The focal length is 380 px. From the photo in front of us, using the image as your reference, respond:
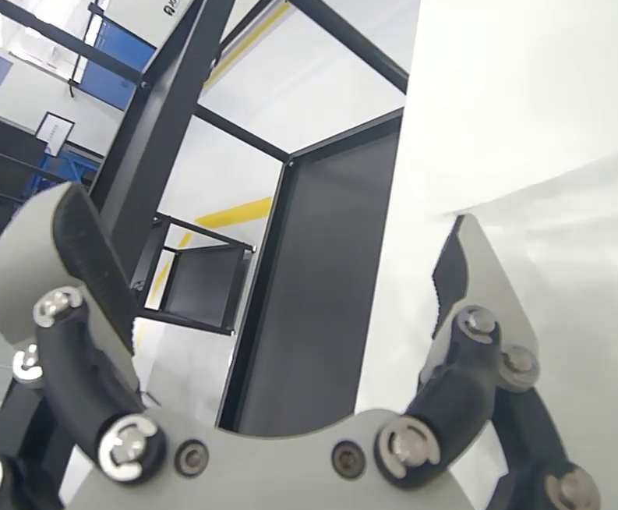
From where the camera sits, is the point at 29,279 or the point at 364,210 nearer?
the point at 29,279

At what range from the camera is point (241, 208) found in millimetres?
1759

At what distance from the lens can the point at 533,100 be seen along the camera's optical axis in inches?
6.81

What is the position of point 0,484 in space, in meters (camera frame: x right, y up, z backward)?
(-0.053, -0.040, -0.063)

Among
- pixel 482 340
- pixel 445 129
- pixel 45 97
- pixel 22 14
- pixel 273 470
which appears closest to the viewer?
pixel 273 470

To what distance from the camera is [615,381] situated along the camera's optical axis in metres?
0.129

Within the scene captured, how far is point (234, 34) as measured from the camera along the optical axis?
2757 mm

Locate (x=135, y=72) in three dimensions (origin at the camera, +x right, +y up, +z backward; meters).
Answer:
(-0.292, 0.304, -0.562)

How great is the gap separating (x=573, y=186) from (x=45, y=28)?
0.684 metres

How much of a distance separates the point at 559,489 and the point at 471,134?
0.165 m

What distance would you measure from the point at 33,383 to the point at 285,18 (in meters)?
2.583

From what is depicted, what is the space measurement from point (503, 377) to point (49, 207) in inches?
4.31

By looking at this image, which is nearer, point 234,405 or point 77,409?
point 77,409

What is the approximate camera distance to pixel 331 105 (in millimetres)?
1505

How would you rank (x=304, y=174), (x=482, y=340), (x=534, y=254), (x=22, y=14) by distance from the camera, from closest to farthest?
(x=482, y=340)
(x=534, y=254)
(x=22, y=14)
(x=304, y=174)

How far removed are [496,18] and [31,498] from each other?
0.272 metres

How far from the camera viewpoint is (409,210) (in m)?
0.214

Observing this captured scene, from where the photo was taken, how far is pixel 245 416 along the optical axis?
0.656 meters

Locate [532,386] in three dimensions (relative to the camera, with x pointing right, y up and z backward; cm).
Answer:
(4.8, -2.8, -8.9)

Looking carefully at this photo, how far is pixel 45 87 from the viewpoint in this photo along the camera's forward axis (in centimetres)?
272.7

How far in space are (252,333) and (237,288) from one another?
2.530 feet

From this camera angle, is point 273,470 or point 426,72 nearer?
point 273,470

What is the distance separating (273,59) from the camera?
2.112 meters
